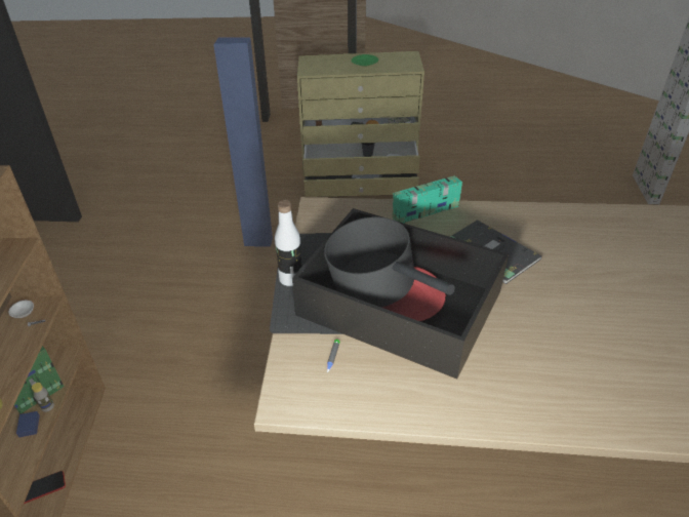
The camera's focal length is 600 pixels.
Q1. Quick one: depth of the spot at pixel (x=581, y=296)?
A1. 1.48 m

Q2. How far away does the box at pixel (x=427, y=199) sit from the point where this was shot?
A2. 1.68 m

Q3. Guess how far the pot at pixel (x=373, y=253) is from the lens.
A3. 1.54 m

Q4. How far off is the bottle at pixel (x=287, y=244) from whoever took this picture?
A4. 1.42 m

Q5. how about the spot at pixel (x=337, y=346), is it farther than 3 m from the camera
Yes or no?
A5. no

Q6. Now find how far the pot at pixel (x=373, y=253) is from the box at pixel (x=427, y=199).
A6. 0.26 m

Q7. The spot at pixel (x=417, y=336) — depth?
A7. 1.27 m

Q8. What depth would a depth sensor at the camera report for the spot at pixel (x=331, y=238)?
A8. 1.45 m

